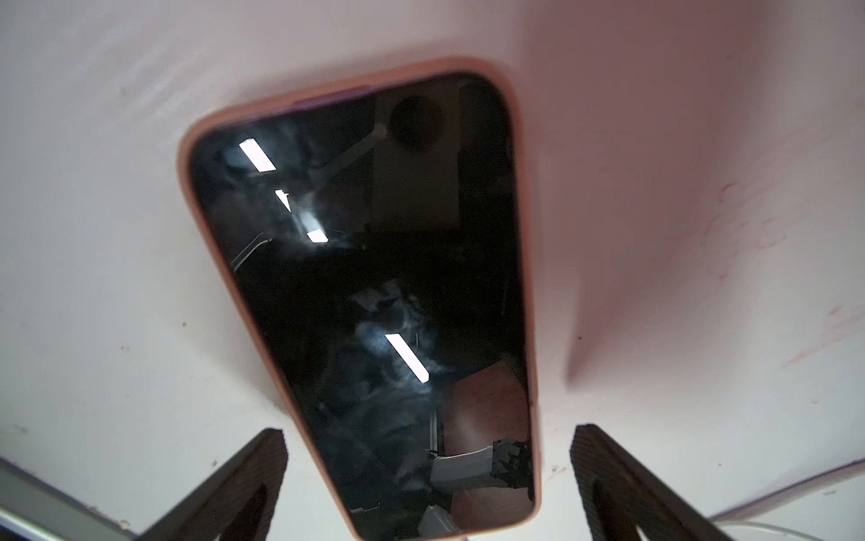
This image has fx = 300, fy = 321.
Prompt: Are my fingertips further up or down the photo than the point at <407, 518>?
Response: up

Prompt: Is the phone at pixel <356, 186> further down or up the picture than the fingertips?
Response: up

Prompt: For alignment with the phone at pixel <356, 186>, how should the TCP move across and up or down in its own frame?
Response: 1.8 centimetres left; 7.1 centimetres up

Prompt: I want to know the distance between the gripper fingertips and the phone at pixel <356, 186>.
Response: 7.4 centimetres

